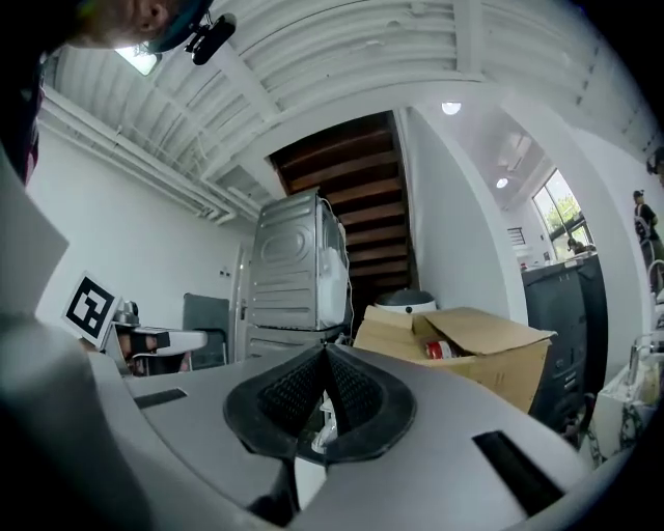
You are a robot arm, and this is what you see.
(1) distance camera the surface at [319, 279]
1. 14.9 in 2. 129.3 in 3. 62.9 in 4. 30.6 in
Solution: 4. 30.6 in
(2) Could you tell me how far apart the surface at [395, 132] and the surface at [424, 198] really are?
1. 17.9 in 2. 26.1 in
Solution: 2. 26.1 in
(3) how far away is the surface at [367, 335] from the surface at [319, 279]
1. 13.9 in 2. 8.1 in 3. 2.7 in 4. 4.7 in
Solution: 1. 13.9 in
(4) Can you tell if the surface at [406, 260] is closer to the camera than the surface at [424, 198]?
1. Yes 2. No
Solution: 2. No
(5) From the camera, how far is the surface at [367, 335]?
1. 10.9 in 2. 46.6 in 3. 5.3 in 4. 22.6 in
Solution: 4. 22.6 in
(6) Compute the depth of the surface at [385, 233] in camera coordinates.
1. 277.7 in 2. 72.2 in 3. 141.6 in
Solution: 2. 72.2 in
